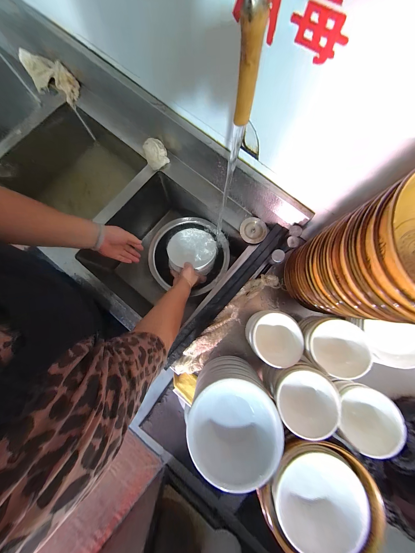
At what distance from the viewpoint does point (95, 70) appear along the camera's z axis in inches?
22.01

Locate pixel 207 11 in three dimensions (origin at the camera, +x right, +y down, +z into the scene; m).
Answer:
(-0.001, -0.435, 0.298)

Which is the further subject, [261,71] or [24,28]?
[24,28]

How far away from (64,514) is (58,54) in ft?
3.638

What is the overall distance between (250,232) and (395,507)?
31.52 inches

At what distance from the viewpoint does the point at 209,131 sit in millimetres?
513

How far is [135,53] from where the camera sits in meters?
0.454

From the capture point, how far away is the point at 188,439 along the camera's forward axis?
344 millimetres

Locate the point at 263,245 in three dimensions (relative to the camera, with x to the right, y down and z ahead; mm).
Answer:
(161, -90, 525)

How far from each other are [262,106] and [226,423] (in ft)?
2.072

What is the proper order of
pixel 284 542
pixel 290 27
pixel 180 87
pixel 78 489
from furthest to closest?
1. pixel 180 87
2. pixel 284 542
3. pixel 290 27
4. pixel 78 489

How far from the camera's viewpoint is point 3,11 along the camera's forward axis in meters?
0.612

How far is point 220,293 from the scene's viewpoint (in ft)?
1.678

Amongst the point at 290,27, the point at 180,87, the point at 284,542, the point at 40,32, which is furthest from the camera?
the point at 40,32

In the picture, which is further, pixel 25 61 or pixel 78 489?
pixel 25 61

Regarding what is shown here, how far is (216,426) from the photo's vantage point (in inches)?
14.41

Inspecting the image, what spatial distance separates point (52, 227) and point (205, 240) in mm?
438

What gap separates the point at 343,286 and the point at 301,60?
0.342 meters

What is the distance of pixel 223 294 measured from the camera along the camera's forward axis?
50.3 cm

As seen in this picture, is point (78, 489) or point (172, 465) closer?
point (78, 489)

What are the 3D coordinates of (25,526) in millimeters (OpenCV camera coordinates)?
(-125, 171, 124)

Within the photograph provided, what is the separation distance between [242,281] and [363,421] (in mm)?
372

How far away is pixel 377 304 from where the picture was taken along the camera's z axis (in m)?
0.244
